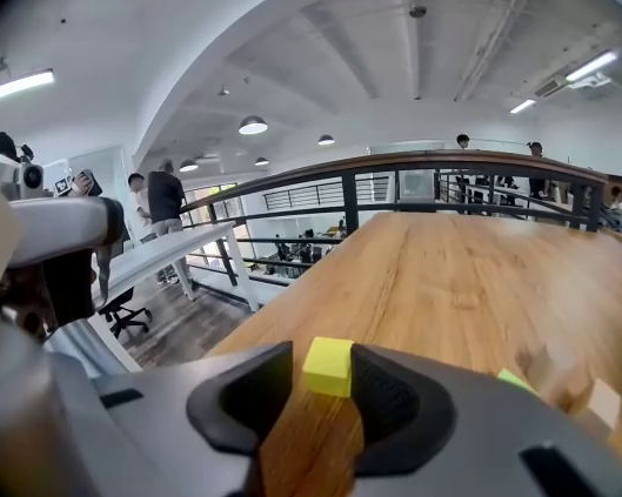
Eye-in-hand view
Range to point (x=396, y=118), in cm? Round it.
Roughly 441 cm from the viewpoint.
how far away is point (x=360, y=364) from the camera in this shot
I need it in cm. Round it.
The camera is 8 cm from point (x=360, y=364).
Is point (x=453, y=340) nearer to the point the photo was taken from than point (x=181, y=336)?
yes
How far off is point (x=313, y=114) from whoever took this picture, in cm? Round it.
The camera is 496 cm from point (x=313, y=114).
